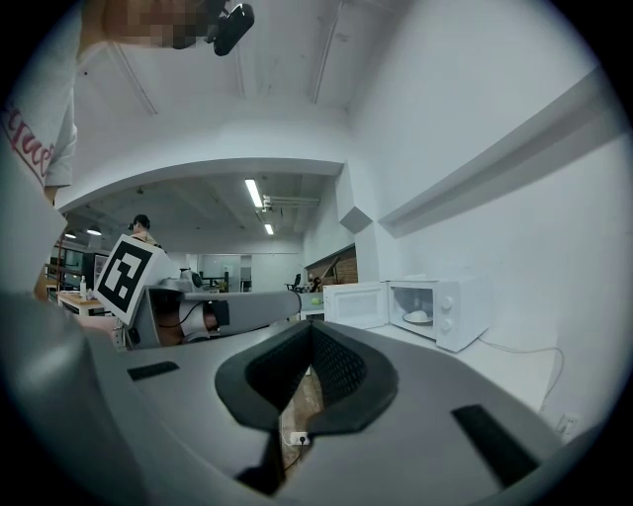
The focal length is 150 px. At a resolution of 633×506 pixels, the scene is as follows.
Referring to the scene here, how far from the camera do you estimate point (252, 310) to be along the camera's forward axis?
0.105 meters

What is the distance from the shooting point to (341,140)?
4.733ft

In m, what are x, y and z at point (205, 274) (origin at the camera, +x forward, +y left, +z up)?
(5.042, 4.274, -1.008)

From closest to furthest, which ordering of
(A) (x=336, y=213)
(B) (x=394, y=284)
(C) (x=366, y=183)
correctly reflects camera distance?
1. (B) (x=394, y=284)
2. (C) (x=366, y=183)
3. (A) (x=336, y=213)

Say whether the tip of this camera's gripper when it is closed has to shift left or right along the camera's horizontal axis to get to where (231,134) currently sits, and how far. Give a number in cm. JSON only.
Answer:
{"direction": "left", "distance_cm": 86.3}

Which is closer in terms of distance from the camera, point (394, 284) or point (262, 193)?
point (394, 284)

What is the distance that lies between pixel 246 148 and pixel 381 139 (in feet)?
4.047

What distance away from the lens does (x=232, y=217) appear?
5.303 m

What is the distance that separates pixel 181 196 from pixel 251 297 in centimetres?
536.0

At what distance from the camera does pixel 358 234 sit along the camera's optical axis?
149.9 centimetres

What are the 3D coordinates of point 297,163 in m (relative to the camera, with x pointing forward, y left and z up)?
(1.367, 0.174, 0.848)

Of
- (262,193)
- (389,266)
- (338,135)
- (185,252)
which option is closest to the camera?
(389,266)

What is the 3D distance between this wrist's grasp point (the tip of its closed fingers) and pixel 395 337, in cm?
71.7

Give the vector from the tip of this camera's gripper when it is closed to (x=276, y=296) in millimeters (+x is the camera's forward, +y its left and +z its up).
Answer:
(12, 25, 13)

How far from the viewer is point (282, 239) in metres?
5.689

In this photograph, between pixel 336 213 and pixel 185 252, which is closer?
pixel 336 213

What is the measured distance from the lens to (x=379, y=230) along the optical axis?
1.185 m

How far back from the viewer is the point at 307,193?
3718mm

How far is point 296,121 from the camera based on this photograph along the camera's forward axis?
1.393 metres

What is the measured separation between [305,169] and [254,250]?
14.960 ft

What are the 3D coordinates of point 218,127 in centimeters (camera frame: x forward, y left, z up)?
(121.7, 107.5, 134.6)

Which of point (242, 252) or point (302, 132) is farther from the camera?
point (242, 252)

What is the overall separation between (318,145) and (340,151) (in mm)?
237

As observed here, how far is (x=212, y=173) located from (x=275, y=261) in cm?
452.0

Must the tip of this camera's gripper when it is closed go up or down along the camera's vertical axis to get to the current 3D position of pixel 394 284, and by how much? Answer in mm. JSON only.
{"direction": "down", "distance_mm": 137}

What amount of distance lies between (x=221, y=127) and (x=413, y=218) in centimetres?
210.9

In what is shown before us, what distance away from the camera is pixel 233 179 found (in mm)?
3210
